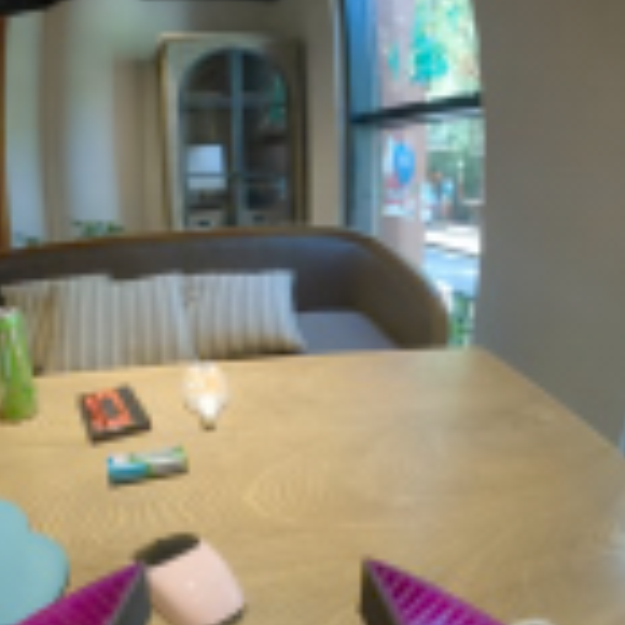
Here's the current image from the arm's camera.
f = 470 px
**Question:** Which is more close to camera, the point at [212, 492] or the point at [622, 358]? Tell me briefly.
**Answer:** The point at [212, 492].

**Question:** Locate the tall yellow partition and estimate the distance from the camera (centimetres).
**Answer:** This photo doesn't show any tall yellow partition.

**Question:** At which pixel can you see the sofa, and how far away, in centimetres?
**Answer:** [185, 255], 162.3 cm

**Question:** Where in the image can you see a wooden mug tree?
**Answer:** This image doesn't seem to have a wooden mug tree in it.

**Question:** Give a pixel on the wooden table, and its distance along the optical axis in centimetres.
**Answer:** [396, 460], 50.3 cm

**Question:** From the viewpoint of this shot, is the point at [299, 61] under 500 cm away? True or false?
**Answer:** True

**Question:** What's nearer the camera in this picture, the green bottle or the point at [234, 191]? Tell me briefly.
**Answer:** The green bottle, it seems.

